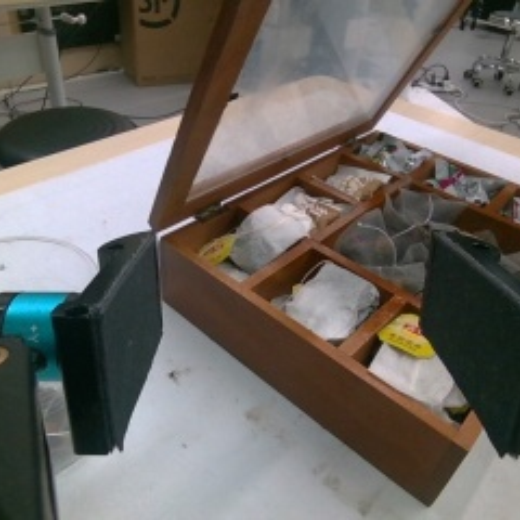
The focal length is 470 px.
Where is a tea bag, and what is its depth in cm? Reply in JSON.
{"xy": [336, 297], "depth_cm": 25.2}
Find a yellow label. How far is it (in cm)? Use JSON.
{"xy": [401, 334], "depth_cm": 23.3}
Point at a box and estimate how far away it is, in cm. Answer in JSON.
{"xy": [317, 59], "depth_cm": 26.2}
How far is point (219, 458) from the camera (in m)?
0.231
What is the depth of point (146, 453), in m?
0.230
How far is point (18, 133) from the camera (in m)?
1.005
